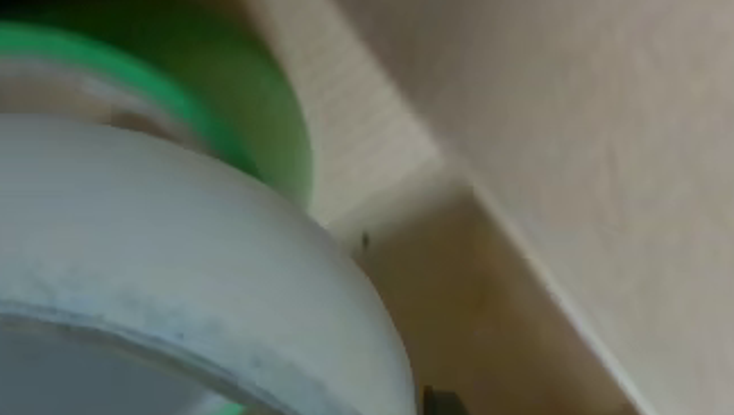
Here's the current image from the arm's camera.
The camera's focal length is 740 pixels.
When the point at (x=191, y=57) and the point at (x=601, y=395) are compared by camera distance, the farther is the point at (x=601, y=395).
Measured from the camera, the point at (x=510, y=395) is 20.7 cm away.
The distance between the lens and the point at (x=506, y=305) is 19.4 cm.
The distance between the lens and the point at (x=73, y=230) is 6.8 cm.
